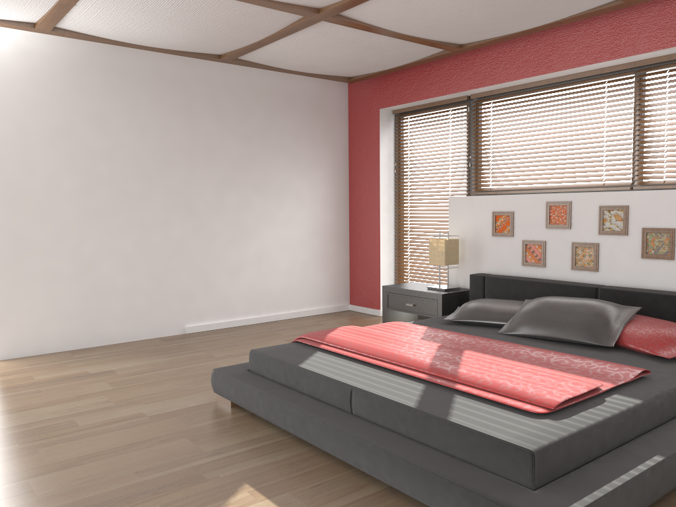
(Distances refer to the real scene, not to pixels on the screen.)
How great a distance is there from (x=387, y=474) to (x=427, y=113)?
411 centimetres

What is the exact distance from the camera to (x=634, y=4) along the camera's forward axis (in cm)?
367

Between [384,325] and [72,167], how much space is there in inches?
109

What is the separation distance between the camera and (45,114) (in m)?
4.47

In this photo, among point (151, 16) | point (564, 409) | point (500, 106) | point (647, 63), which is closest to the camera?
point (564, 409)

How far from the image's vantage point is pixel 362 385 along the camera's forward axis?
2.61 m

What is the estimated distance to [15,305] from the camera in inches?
173

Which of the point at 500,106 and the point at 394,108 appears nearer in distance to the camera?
the point at 500,106

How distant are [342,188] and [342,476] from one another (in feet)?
13.7

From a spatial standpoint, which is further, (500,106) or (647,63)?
(500,106)

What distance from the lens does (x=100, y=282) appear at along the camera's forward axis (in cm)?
478

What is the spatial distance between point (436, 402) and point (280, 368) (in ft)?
3.24

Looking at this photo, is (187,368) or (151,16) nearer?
(151,16)

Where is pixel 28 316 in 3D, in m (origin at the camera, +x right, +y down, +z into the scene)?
(-2.36, 0.48, 4.46)

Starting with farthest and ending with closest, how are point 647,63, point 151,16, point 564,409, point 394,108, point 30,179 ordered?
point 394,108, point 30,179, point 647,63, point 151,16, point 564,409

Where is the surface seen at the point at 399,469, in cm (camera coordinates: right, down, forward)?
(23, 80, 216)

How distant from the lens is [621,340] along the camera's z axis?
3.22 metres

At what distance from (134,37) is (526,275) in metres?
3.41

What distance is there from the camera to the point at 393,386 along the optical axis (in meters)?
2.60

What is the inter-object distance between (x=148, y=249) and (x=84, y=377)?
4.61 feet

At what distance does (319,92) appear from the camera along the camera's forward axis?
6024mm

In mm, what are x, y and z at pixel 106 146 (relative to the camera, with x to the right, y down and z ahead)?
(-1877, -865, 4750)

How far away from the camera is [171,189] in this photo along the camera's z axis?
16.7ft
